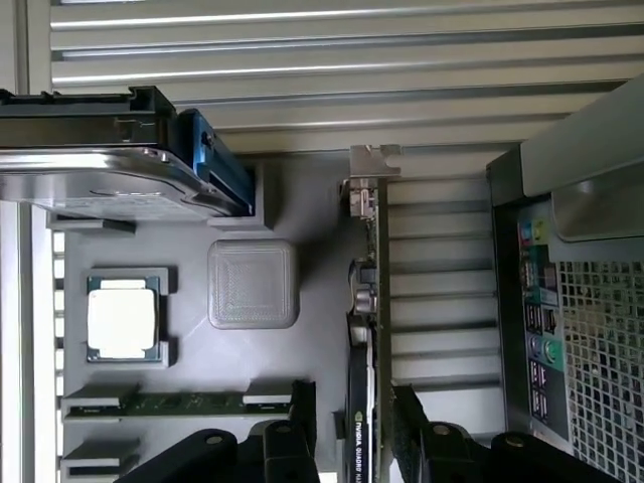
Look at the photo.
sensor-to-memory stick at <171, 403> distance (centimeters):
24.7
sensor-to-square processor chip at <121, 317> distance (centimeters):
24.9
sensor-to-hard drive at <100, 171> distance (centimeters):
12.6
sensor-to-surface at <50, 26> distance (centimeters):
28.0
